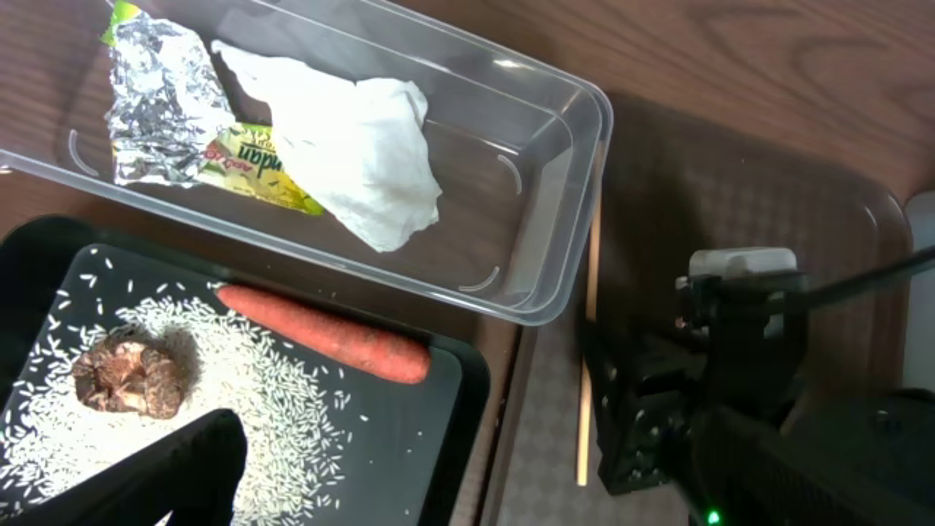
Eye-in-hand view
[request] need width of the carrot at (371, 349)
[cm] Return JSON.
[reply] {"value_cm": 2.2}
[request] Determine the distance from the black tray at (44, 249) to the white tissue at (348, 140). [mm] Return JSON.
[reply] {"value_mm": 180}
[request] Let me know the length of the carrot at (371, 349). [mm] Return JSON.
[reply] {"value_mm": 131}
